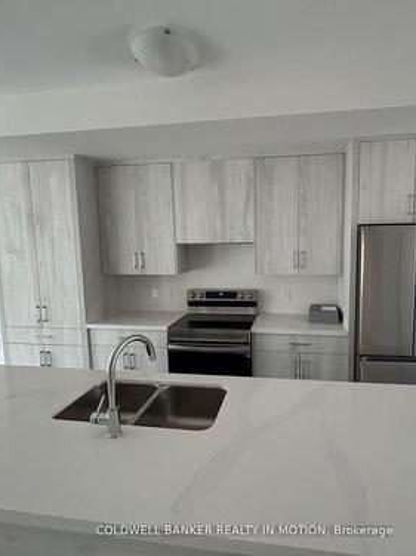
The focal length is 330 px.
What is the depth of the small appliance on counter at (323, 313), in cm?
300.2
